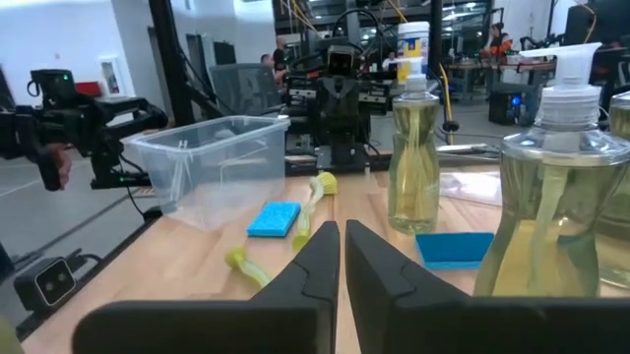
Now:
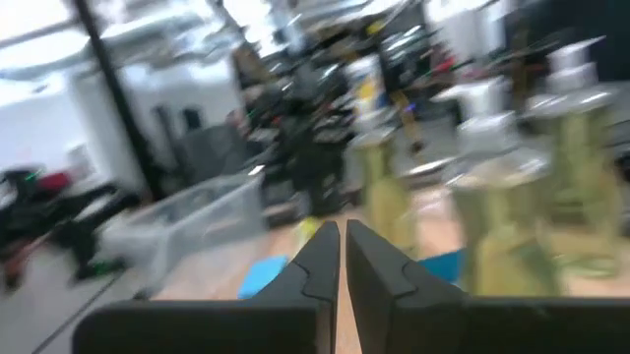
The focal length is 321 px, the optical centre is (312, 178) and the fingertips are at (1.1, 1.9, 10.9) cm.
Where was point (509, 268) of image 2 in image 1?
[545, 257]
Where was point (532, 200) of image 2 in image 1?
[597, 188]
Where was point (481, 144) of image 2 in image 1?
[560, 114]
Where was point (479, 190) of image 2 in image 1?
[542, 165]
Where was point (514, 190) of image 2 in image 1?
[582, 172]
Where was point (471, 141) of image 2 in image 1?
[549, 109]
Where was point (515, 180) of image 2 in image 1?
[589, 160]
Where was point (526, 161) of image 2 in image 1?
[608, 142]
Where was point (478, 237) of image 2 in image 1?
[516, 218]
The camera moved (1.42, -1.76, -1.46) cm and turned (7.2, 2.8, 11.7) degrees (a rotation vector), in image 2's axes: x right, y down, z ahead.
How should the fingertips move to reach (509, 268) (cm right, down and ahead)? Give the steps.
In image 1: (545, 257)
Lens distortion: small
Corrected for the turn = (545, 257) rotated by (-7.2, -2.8, -11.7) degrees = (543, 249)
Disparity in x = 543 − 509 = 34 px
Pixels from centre = 543 − 312 = 231 px
Depth = (focal length × move right − pixels from centre × move ahead) ÷ disparity = (321 × 1.42 − 231 × (-1.46)) ÷ 34 = (455.82 − (-337.26)) ÷ 34 = 793.08 ÷ 34 = 23.3 cm
Right of the camera ≈ 14.5 cm
Down from the camera ≈ 6.6 cm
From the fingertips = (right, down, depth) − fingertips = (14.5, 6.6, 23.3) − (1.1, 1.9, 10.9) = (13.4, 4.7, 12.4) cm
Between the fingers? no
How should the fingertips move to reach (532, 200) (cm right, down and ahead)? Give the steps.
In image 1: (597, 188)
Lens distortion: small
Corrected for the turn = (597, 188) rotated by (-7.2, -2.8, -11.7) degrees = (571, 173)
Disparity in x = 571 − 532 = 39 px
Pixels from centre = 571 − 312 = 259 px
Depth = (focal length × move right − pixels from centre × move ahead) ÷ disparity = (321 × 1.42 − 259 × (-1.46)) ÷ 39 = (455.82 − (-378.14)) ÷ 39 = 833.96 ÷ 39 = 21.4 cm
Right of the camera ≈ 14.9 cm
Down from the camera ≈ 1.4 cm
From the fingertips = (right, down, depth) − fingertips = (14.9, 1.4, 21.4) − (1.1, 1.9, 10.9) = (13.8, -0.5, 10.5) cm
Between the fingers? no
